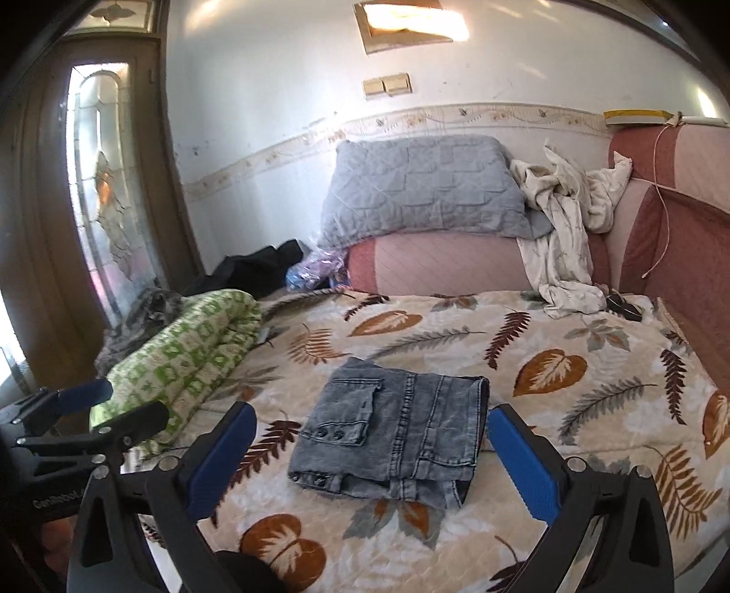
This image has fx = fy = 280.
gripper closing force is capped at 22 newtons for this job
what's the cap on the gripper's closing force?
22 newtons
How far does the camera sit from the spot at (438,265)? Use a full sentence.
From the lens, the spot at (438,265) is about 73.6 cm away.
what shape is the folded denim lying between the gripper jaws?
it's roughly a rectangle.
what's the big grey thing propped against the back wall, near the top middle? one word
pillow
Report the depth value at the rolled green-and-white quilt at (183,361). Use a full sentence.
Looking through the camera, the rolled green-and-white quilt at (183,361) is about 45.0 cm away.
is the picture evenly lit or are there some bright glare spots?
some bright glare spots
